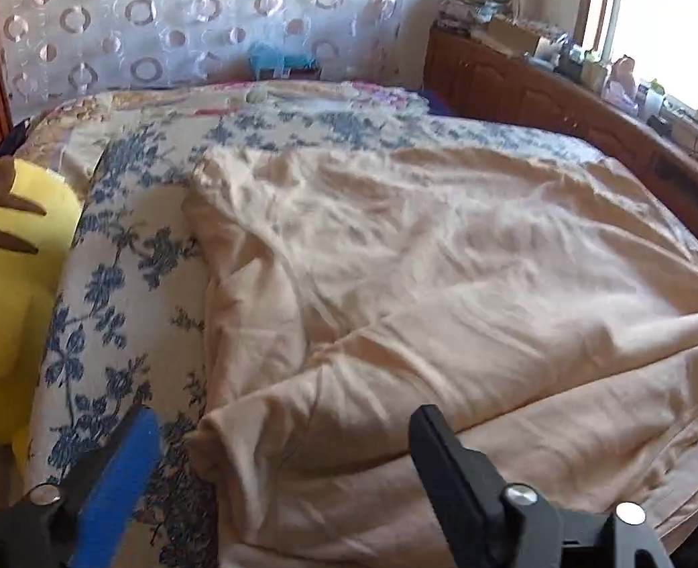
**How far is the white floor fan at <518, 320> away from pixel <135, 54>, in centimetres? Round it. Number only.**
Not in the image.

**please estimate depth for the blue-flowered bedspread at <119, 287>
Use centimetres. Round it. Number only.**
20

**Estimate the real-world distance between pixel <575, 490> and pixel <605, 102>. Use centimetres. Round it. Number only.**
170

